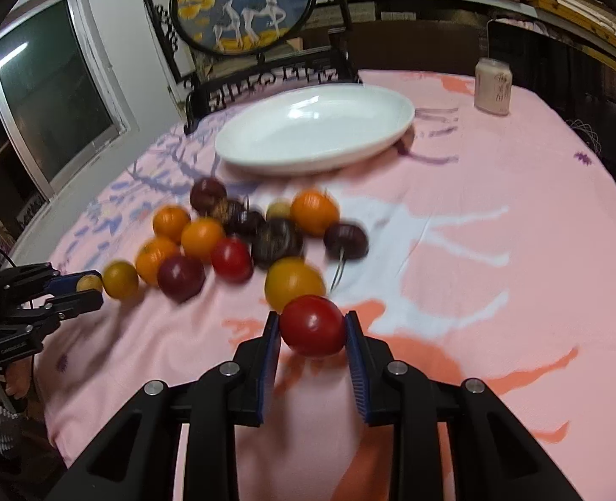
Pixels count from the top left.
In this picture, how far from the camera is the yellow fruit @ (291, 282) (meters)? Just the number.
0.144

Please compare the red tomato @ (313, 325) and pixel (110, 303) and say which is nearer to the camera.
red tomato @ (313, 325)

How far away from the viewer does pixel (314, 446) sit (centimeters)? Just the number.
10.6

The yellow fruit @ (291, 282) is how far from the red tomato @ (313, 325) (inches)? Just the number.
1.6

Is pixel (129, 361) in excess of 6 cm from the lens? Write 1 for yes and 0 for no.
1

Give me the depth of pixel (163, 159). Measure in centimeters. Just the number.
43.6

